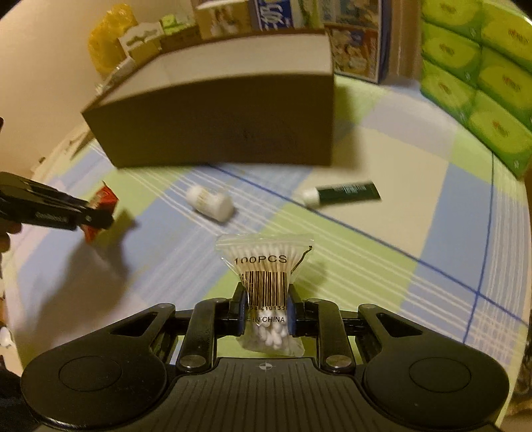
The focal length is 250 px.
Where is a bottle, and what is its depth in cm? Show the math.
Position in the image: (209, 201)
Edges: (205, 216), (213, 191)
Apparent size = sqrt((213 - 205)^2 + (216 - 191)^2) = 26 px
True size: about 2.7 cm
Distance from the camera = focal length * true size / apparent size = 250 * 2.7 / 26 = 26.0 cm
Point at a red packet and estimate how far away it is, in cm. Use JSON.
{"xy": [102, 199], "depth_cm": 23.0}
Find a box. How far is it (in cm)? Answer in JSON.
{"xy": [216, 132], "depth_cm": 26.3}
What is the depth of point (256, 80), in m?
0.20
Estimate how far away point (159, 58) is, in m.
0.39
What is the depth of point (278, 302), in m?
0.12
